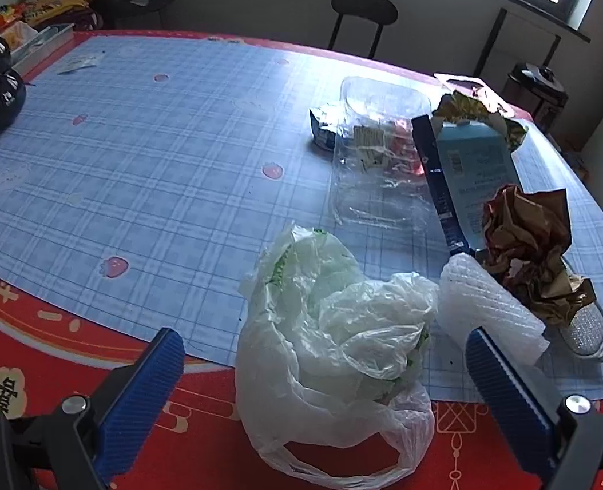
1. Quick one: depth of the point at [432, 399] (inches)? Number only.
10.6
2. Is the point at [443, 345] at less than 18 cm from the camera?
No
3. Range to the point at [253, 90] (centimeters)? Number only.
52.5
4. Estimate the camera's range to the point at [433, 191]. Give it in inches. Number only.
14.1
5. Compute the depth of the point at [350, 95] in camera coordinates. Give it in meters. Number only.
0.386
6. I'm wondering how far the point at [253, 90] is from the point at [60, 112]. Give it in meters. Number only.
0.332
